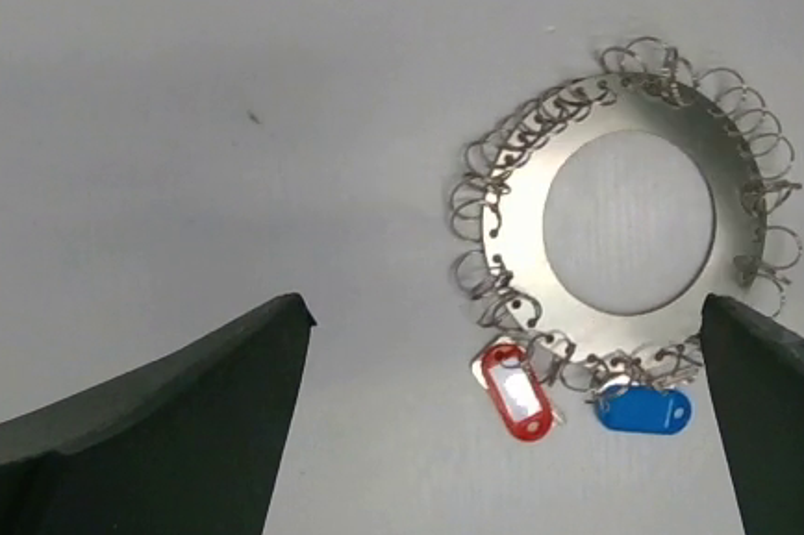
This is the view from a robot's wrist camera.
To centre the blue tag at [647, 411] in the next shot, should the wrist yaw right or left? Answer: right
Turning the photo 90 degrees so its right edge becomes the bottom, would the blue tag at [647, 411] be below or above the gripper? Answer: below
